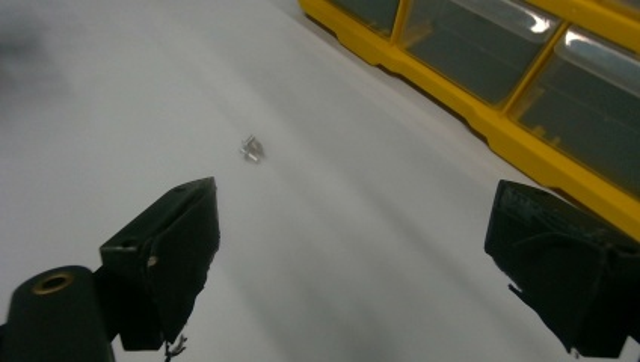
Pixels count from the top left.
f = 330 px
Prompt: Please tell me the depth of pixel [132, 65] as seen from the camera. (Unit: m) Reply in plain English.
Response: About 0.326 metres.

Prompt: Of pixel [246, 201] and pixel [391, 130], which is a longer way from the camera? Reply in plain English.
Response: My answer is pixel [391, 130].

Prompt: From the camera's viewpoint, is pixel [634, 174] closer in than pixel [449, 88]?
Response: yep

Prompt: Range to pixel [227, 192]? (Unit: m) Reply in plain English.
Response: 0.250 metres.

